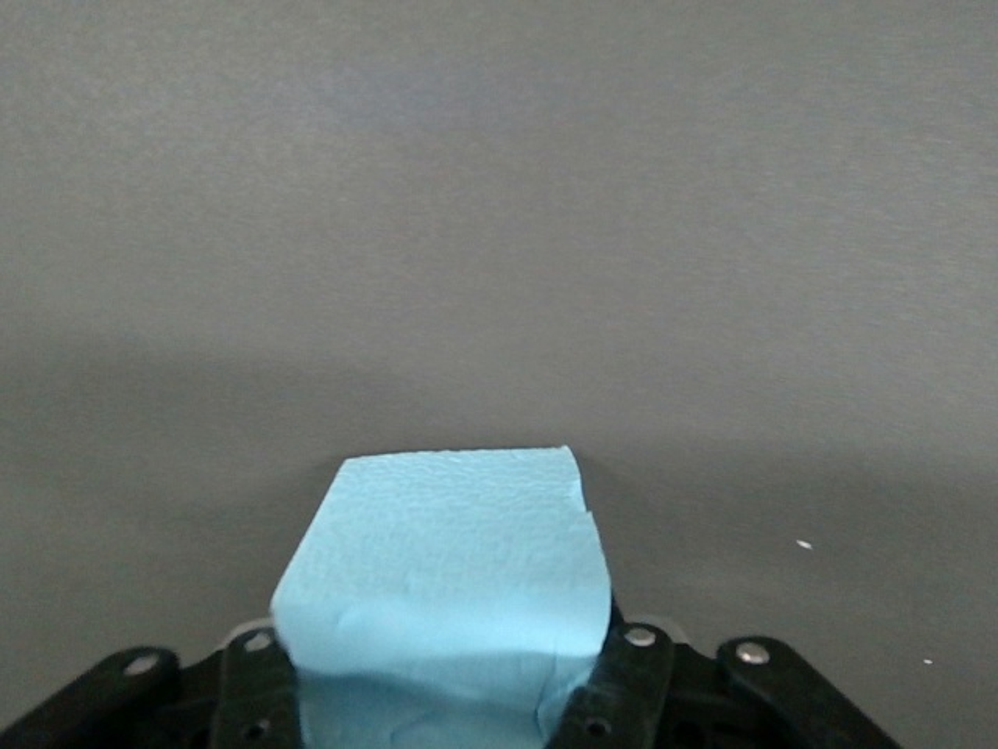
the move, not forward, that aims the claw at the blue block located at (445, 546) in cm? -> 0.2 to the left and 3.0 up
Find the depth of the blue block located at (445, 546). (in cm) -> 12.8
